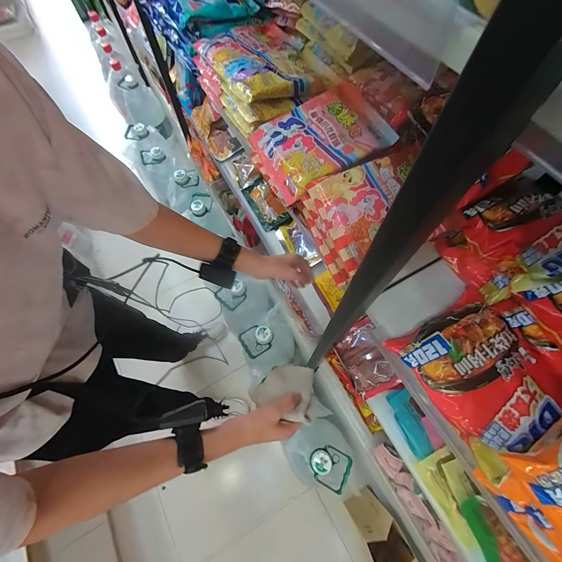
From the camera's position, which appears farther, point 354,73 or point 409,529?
point 409,529

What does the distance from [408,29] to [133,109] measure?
7.126ft

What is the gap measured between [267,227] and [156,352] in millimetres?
734

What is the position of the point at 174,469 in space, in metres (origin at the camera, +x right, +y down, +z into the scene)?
(-0.153, 0.270, 0.388)

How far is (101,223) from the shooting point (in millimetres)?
423

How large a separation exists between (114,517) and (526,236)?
157.8 cm

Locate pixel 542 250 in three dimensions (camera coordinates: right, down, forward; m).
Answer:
(0.329, -0.038, 0.340)

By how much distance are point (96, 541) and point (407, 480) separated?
1121mm

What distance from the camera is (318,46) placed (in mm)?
460

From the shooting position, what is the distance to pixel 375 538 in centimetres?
85.4

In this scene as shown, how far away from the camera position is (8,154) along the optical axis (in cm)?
23.5

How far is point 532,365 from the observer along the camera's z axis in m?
0.320

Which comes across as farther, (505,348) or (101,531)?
(101,531)

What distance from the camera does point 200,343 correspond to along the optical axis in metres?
1.327

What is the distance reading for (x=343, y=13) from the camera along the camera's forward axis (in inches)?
8.10

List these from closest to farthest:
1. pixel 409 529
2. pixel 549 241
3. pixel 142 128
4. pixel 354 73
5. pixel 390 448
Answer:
pixel 549 241 < pixel 354 73 < pixel 390 448 < pixel 409 529 < pixel 142 128

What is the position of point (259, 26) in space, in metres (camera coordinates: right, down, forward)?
(-0.044, -0.513, 0.546)

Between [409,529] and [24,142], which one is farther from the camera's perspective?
[409,529]

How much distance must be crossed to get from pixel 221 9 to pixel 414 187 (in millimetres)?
605

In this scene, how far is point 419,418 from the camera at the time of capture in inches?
22.14

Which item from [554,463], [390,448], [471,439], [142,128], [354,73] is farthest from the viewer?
[142,128]

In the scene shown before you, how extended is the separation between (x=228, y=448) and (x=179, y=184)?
1.295 m

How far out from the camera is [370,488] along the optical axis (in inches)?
42.74
